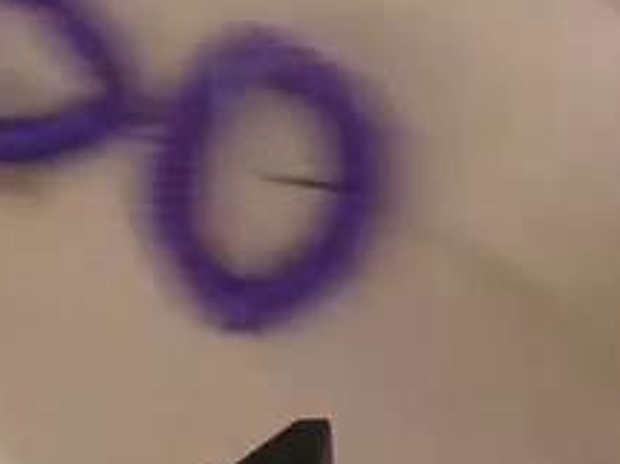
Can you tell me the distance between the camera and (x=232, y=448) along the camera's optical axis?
0.604ft

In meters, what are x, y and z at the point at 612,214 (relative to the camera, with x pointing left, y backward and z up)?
(-0.053, -0.160, 0.003)

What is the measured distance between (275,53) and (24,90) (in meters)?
0.052

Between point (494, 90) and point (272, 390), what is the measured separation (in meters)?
0.070

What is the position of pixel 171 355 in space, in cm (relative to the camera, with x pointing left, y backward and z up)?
(2.7, -18.7, -2.5)

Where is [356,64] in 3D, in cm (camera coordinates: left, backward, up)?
(-0.9, -17.4, 3.0)

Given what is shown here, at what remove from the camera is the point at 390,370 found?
17.4cm

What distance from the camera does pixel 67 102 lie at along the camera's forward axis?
0.629 feet

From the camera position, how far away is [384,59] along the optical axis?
6.78 inches

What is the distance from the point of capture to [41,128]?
193mm

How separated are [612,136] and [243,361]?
8.1 cm

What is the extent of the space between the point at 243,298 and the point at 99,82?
0.050 metres

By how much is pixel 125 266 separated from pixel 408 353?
5.9 centimetres

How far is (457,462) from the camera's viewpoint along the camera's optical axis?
17.0 cm

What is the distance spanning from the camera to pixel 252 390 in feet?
0.598

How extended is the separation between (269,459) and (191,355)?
0.095 m

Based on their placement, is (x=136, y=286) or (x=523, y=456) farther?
(x=136, y=286)

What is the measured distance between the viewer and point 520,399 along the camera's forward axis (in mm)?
166

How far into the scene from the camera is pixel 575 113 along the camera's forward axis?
162 mm

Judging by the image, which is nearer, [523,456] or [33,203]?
[523,456]
